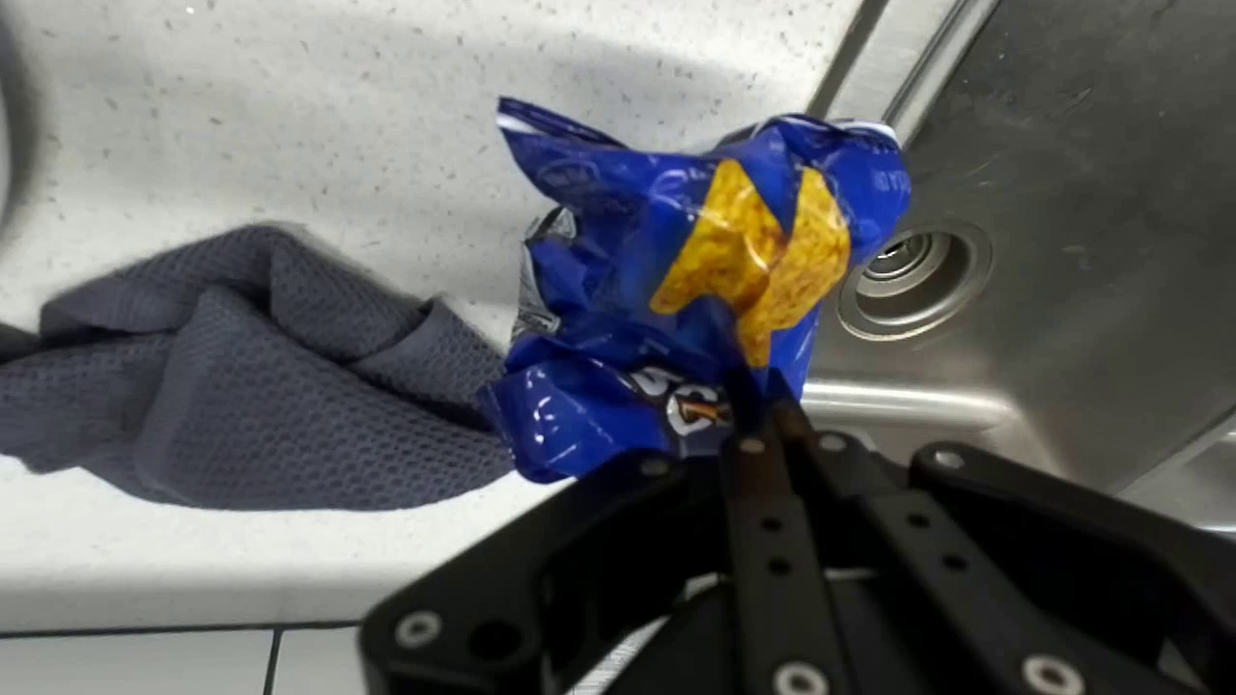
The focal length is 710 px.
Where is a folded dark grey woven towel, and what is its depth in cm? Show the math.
Pixel: (261, 385)
Endpoints: (255, 224), (255, 511)
Apparent span = 511 - 224 = 287 px
Actual span ≈ 10.7 cm
Depth = focal length × actual span / apparent span = 710 × 10.7 / 287 = 26.5 cm
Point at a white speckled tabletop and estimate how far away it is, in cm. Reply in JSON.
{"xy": [338, 125], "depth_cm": 23.0}
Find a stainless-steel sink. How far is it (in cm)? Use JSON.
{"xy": [1111, 240], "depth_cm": 47.5}
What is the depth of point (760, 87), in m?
0.241
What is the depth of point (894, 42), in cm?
23.6
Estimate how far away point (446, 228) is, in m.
0.265
